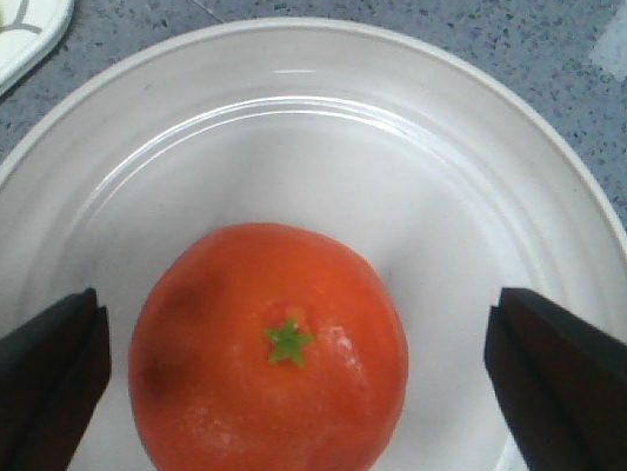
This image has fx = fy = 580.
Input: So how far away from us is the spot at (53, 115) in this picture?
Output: About 16.1 centimetres.
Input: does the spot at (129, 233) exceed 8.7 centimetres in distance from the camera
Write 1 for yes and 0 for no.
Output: 1
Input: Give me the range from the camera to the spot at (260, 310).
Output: About 12.7 centimetres.
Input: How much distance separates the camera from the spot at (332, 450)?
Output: About 12.8 centimetres.
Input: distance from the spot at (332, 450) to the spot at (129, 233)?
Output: About 9.5 centimetres.
